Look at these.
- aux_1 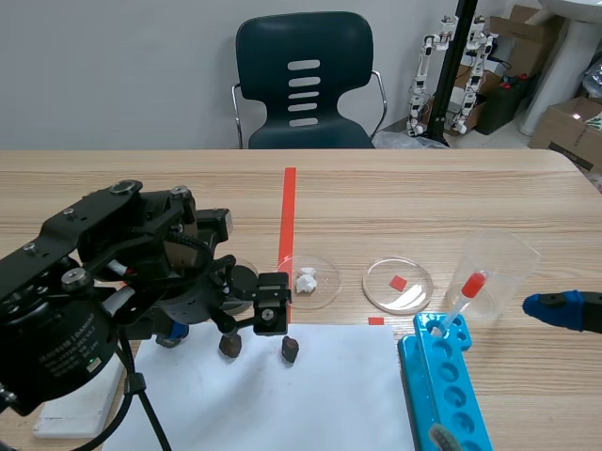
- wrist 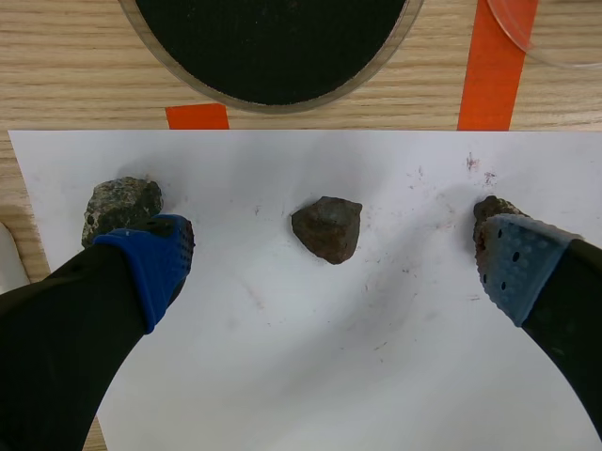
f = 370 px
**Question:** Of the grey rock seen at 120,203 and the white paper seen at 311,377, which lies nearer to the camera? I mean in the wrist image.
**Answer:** Looks like the grey rock.

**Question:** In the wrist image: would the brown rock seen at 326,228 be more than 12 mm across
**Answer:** Yes.

